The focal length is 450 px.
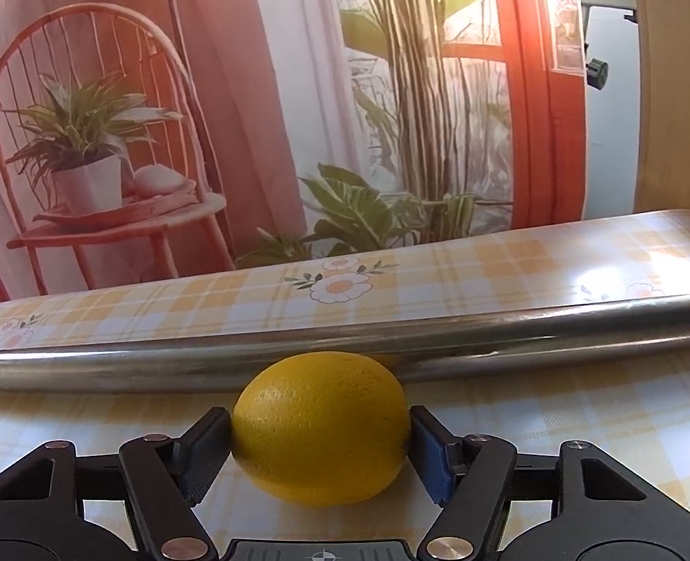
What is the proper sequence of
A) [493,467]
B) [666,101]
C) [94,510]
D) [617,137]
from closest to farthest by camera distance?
1. [493,467]
2. [94,510]
3. [666,101]
4. [617,137]

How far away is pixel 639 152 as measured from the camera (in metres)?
0.370

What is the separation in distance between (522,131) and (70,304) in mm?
524

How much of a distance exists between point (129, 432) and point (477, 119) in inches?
19.33

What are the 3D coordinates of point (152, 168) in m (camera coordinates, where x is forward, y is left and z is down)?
(0.597, 0.275, -0.166)

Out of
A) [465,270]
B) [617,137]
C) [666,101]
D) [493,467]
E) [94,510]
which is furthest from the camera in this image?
[617,137]

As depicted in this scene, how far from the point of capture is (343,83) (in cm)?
51.4

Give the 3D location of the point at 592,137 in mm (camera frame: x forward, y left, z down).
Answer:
(534, -343, -200)

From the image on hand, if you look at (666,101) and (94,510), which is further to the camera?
(666,101)

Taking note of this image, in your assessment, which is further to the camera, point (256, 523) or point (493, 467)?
point (256, 523)

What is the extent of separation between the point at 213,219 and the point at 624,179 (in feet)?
1.975

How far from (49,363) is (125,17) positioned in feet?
1.624

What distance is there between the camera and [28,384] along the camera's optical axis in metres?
0.219

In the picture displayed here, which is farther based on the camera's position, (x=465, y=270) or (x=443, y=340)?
(x=465, y=270)

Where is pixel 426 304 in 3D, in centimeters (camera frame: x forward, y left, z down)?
(25.3, -4.6, 1.3)

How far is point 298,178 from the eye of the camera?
594 mm

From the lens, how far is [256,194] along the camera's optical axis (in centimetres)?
61.3

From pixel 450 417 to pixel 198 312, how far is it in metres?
0.182

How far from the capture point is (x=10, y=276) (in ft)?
2.346

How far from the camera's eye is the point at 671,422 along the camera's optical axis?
0.478 ft

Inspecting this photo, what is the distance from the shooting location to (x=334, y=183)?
23.18 inches

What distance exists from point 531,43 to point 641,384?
446mm

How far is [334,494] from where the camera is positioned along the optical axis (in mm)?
117
